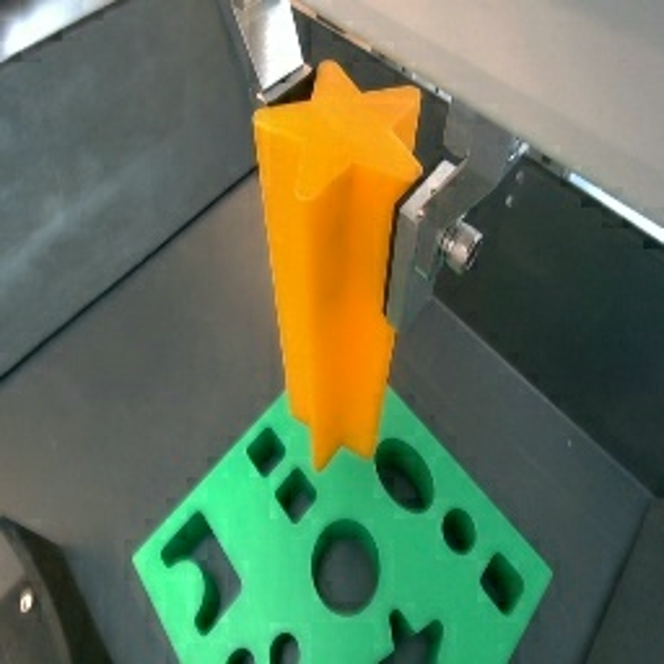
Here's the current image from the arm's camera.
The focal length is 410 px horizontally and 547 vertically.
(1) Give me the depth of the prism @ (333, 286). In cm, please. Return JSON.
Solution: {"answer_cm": 13.5}
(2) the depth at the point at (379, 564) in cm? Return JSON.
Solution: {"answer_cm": 29.9}
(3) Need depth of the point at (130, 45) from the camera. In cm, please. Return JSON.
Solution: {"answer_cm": 42.0}
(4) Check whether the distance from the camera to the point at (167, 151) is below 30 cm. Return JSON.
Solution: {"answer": false}
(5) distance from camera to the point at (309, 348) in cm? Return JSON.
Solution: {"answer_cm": 15.1}
